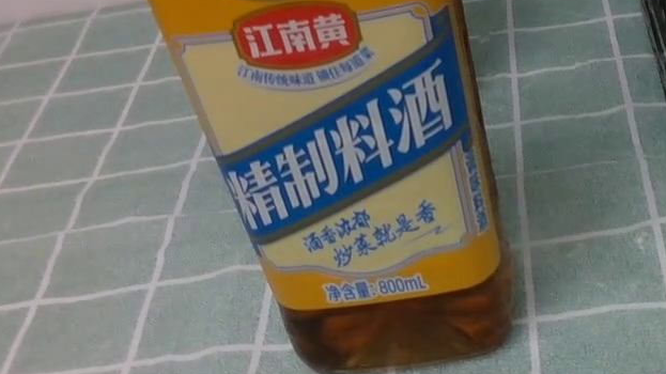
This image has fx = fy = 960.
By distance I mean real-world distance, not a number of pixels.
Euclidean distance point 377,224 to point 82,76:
12.3 inches
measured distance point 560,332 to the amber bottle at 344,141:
4.2 inches
